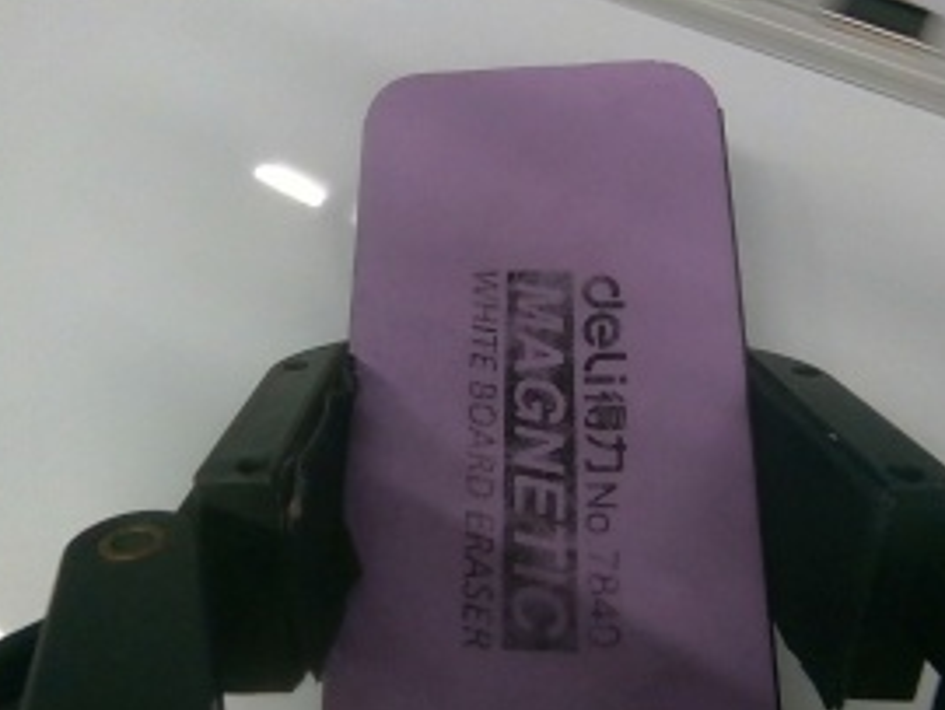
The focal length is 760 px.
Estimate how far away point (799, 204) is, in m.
0.129
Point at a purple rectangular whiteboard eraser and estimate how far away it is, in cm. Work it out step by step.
Location: (551, 659)
Edge pixels: (355, 424), (747, 424)
Apparent span = 747 - 355 = 392 px
Real span: about 4.4 cm
Depth = focal length * real span / apparent span = 760 * 4.4 / 392 = 8.5 cm
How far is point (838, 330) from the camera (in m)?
0.122
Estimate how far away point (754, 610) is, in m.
0.077
